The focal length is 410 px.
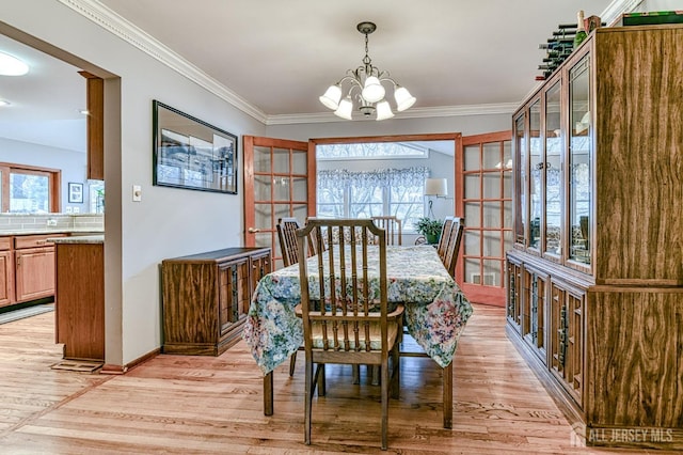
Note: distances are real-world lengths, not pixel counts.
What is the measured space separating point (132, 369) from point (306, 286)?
175 centimetres

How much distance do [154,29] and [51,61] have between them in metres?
1.17

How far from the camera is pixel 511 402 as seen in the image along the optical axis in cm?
225

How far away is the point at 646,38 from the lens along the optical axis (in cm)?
178

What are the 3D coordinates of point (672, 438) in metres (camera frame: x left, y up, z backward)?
(-1.44, -0.92, -1.77)

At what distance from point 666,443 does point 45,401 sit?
10.3 ft

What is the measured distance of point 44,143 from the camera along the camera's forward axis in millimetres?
7117

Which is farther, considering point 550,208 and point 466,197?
point 466,197

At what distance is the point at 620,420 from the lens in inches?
70.8

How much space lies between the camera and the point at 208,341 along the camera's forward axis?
3066 mm

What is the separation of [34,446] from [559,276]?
106 inches

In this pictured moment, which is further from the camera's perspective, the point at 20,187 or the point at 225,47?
the point at 20,187

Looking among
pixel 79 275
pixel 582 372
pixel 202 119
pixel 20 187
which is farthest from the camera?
pixel 20 187

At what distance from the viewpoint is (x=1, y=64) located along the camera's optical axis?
10.5 ft

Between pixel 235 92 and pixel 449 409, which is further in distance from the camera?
pixel 235 92

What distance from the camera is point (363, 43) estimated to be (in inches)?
119

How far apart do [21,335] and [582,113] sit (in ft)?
15.0

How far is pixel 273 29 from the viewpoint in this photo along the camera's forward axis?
280 centimetres

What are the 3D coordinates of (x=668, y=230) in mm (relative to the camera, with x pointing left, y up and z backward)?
(-1422, -12, -1768)

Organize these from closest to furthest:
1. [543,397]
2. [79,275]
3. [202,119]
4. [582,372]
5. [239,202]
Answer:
[582,372] → [543,397] → [79,275] → [202,119] → [239,202]

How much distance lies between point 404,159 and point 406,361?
5.72m

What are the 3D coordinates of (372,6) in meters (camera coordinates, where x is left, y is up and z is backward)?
(-0.19, 1.35, -2.48)

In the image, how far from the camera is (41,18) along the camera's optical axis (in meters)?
2.14
